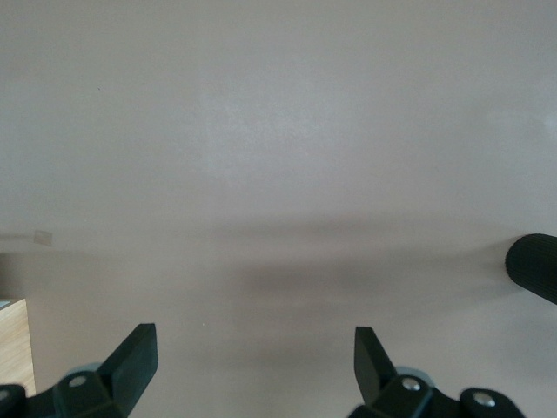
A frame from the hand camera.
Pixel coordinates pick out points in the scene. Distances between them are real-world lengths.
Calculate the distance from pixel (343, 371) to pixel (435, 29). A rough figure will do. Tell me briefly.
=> Around 58 cm, point to point.
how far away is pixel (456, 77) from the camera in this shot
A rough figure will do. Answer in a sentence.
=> It's roughly 52 cm from the lens.
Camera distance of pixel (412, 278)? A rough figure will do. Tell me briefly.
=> Around 56 cm.
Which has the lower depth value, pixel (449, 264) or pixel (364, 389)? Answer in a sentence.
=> Pixel (364, 389) sits closer.
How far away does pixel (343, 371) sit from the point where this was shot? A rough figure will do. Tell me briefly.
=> Maybe 58 cm.
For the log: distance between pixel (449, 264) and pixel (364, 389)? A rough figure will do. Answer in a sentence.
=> I get 50 cm.
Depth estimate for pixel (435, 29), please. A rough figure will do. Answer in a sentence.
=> I'd estimate 51 cm.
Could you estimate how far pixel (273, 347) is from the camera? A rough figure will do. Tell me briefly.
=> Around 58 cm.
